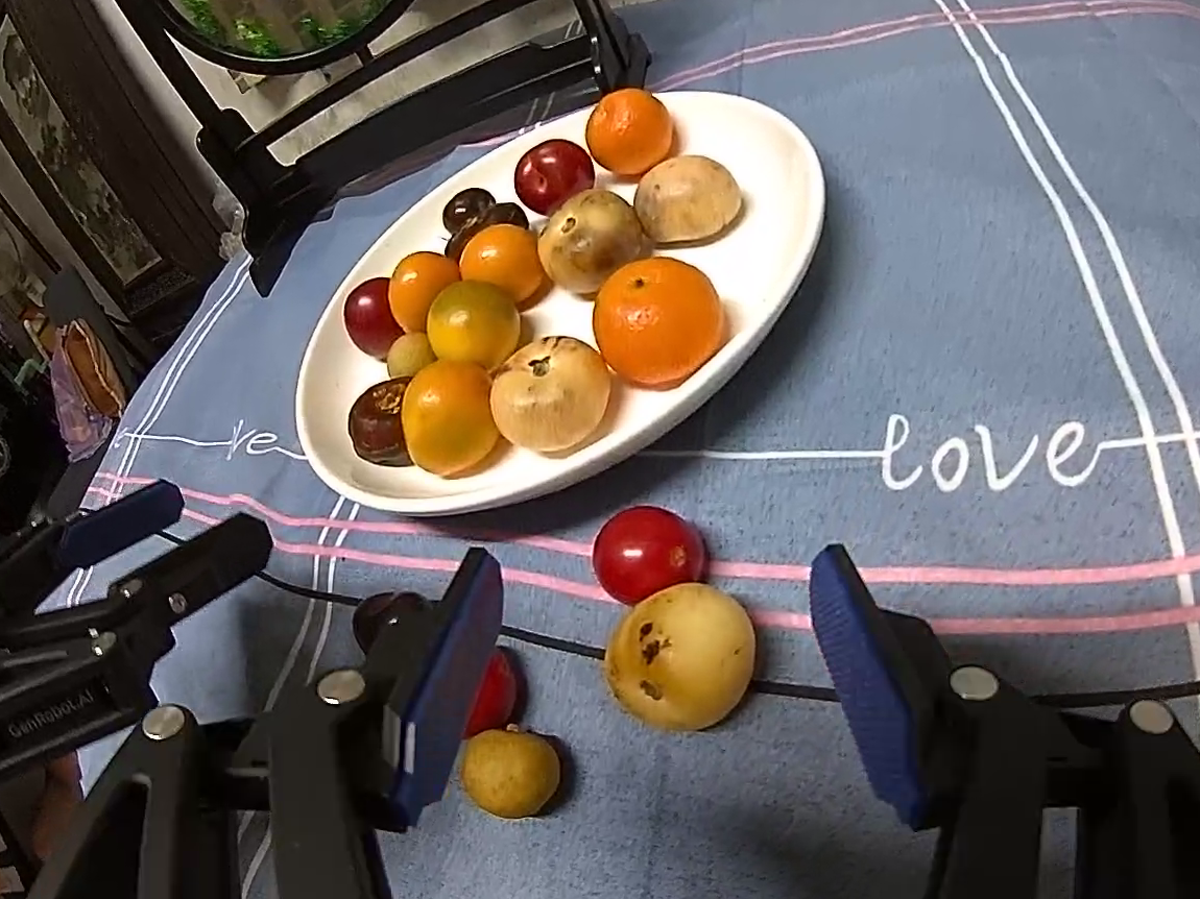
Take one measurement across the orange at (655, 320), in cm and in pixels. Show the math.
Actual size: about 4.3 cm
Endpoints: (605, 358), (710, 280)
Size in the image = sqrt((710 - 605)^2 + (358 - 280)^2) = 131 px
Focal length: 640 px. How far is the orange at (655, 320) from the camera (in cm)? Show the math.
Distance from the camera = focal length * actual size / size in the image = 640 * 4.3 / 131 = 21.0 cm
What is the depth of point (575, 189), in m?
0.304
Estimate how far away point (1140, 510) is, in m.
0.135
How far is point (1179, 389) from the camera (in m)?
0.145
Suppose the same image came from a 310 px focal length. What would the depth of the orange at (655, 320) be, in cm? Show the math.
Distance from the camera = focal length * actual size / size in the image = 310 * 4.3 / 131 = 10.2 cm
